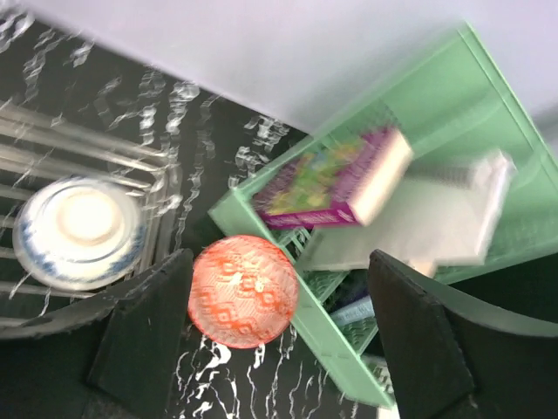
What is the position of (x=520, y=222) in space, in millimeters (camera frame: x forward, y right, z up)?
(426, 300, -11)

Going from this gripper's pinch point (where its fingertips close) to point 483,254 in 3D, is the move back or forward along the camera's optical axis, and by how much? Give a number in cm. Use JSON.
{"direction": "forward", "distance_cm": 14.3}

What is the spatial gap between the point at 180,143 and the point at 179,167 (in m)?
0.035

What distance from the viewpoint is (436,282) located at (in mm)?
104

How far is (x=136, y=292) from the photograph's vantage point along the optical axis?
0.096 meters

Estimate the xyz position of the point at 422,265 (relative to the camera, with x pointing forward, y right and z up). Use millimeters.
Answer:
(326, 134, -50)

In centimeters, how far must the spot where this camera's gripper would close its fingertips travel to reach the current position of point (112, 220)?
23.0

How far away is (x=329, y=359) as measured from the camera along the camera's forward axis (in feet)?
1.489

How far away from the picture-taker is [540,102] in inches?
18.39

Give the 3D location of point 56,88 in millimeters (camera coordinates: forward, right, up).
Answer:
(403, -270, 149)

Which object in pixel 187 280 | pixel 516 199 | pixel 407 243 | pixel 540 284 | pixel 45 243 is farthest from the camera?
pixel 516 199

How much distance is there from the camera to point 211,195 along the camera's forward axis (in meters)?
0.465

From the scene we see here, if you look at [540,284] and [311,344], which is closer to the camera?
[540,284]

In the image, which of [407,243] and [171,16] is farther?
[171,16]

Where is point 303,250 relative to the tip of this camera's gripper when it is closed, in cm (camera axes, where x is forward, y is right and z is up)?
(35.7, 3.3, -3.5)

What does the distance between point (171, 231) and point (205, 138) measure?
0.474 ft

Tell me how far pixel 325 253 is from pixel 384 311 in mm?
329

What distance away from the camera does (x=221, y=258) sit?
0.392m

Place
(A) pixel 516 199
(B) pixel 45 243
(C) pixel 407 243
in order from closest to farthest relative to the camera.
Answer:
(B) pixel 45 243
(C) pixel 407 243
(A) pixel 516 199

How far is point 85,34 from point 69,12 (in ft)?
0.090

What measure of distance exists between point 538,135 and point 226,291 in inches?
15.61

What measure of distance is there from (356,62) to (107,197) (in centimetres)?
34.0

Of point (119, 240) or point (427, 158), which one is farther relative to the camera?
point (427, 158)

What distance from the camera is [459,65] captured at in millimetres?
393

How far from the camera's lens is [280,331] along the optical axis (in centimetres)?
36.4

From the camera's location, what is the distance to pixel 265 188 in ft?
1.587

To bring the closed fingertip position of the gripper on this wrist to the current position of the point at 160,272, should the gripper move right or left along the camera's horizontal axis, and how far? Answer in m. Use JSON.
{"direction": "left", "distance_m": 0.039}
